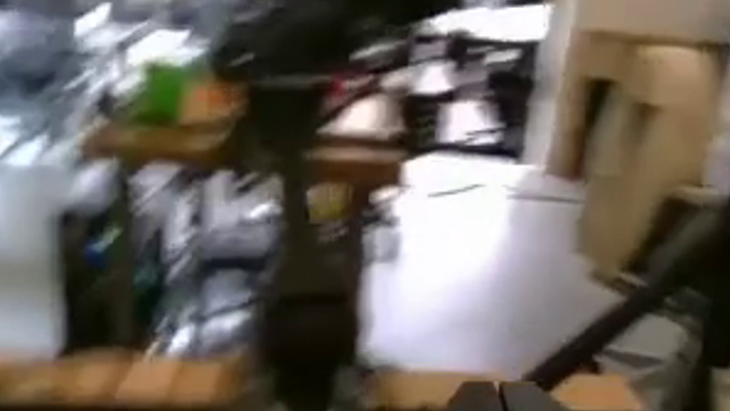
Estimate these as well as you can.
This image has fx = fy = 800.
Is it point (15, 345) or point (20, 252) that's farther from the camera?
point (20, 252)
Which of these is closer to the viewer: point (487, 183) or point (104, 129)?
point (104, 129)
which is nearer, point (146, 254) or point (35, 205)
point (146, 254)
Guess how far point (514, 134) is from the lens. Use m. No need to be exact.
roughly 2.2 m
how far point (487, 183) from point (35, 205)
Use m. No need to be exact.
roughly 2.3 m
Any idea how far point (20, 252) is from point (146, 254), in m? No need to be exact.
roughly 1.3 m
